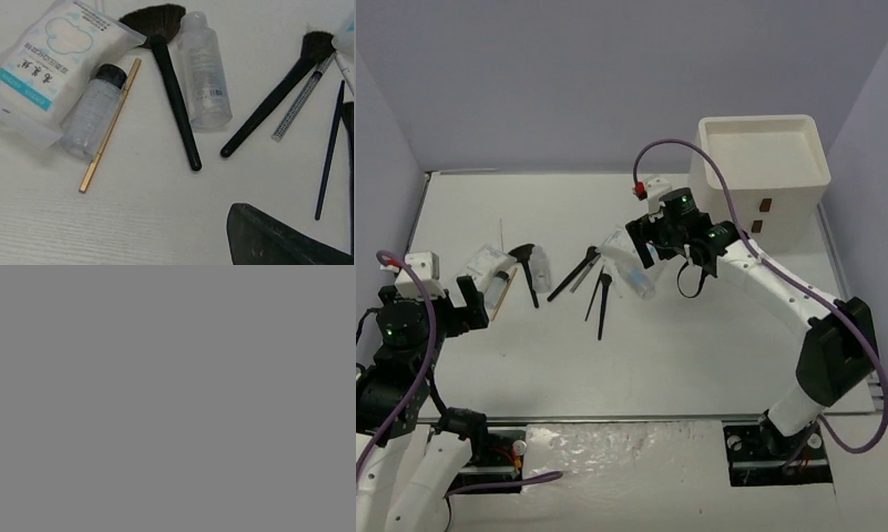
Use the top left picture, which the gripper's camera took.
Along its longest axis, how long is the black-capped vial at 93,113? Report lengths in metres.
0.094 m.
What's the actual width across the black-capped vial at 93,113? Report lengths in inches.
1.3 in.
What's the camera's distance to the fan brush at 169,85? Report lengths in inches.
17.2 in.
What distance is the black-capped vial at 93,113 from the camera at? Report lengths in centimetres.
40.0 cm.
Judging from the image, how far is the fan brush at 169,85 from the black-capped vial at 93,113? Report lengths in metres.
0.088 m.
